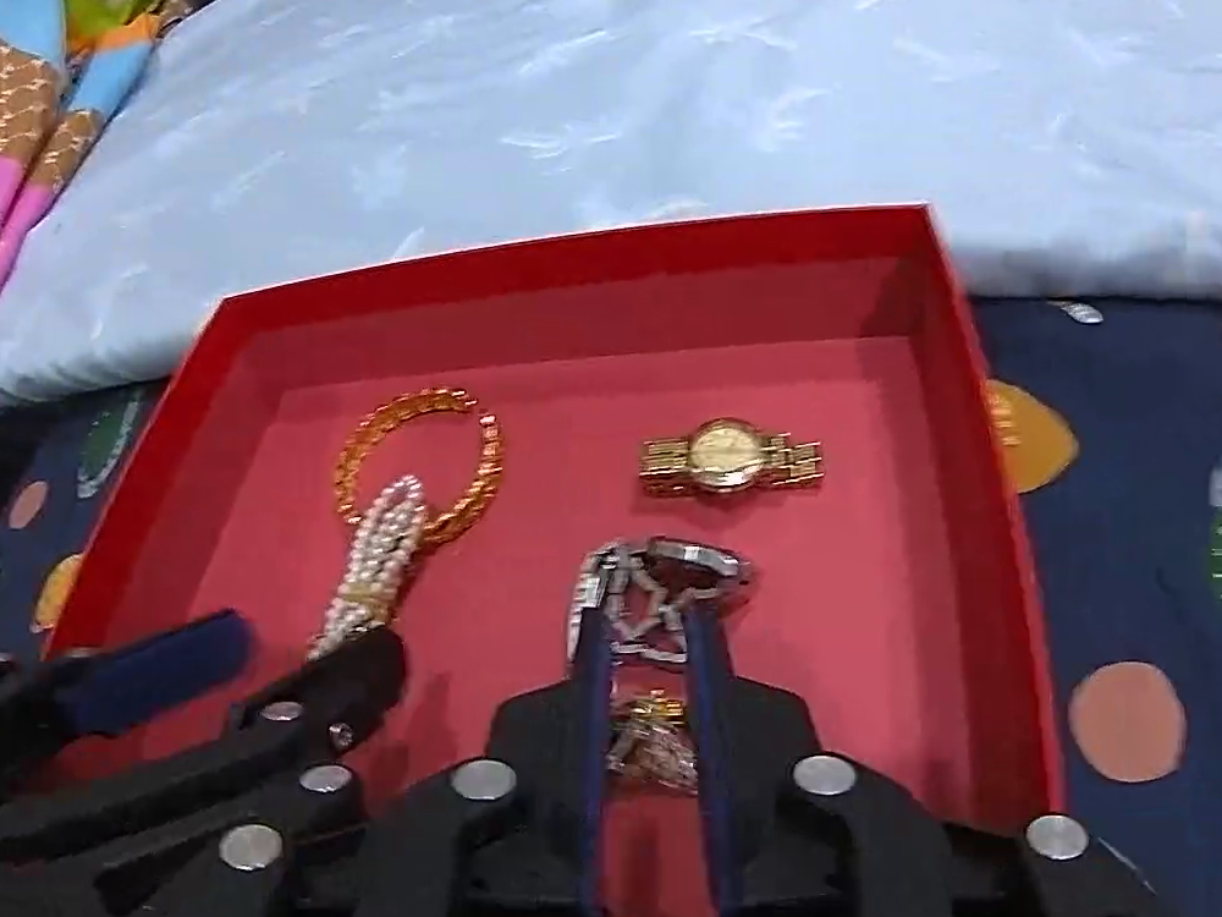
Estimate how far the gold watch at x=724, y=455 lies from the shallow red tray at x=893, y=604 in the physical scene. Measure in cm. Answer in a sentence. My estimate is 5.9 cm.
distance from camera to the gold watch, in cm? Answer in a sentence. That's 19.9 cm.
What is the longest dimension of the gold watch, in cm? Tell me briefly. 4.8 cm end to end.
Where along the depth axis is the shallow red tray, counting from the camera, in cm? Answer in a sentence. Its depth is about 17.5 cm.
